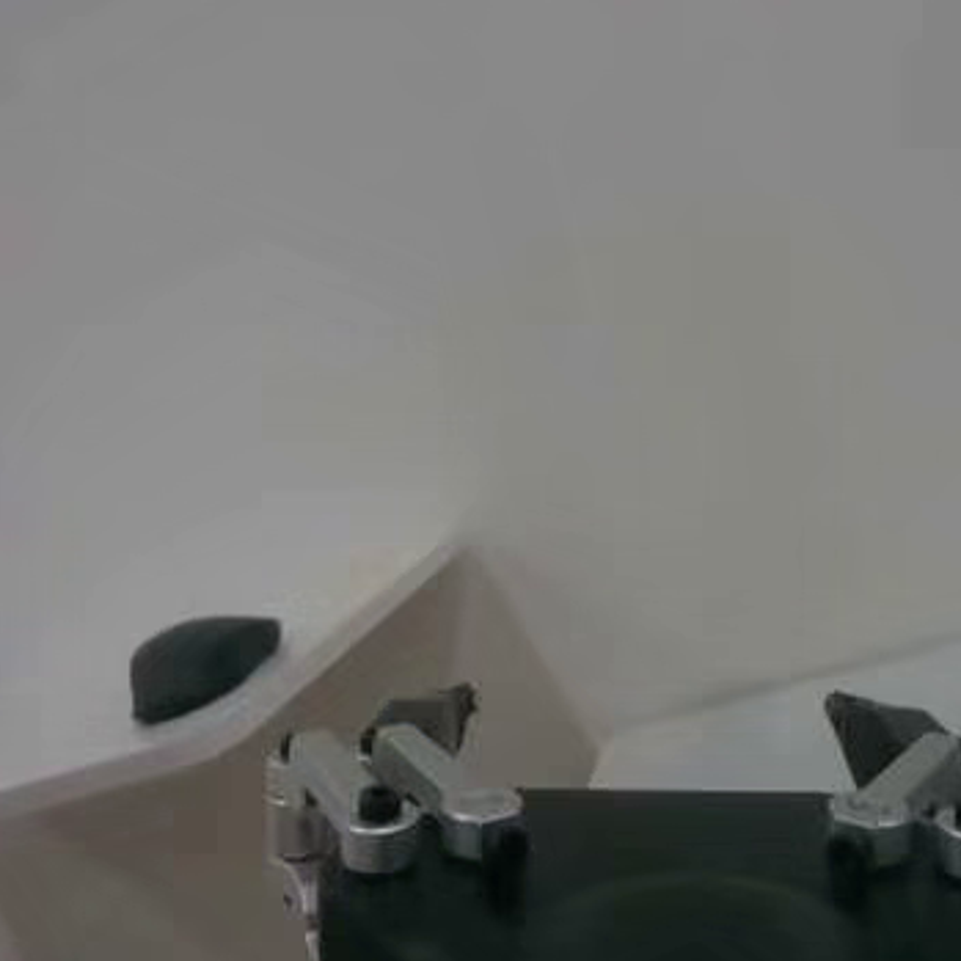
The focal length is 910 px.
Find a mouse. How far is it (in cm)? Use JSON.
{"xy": [207, 653], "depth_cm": 48.7}
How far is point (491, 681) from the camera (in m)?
0.779
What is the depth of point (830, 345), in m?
0.663
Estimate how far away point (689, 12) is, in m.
0.617
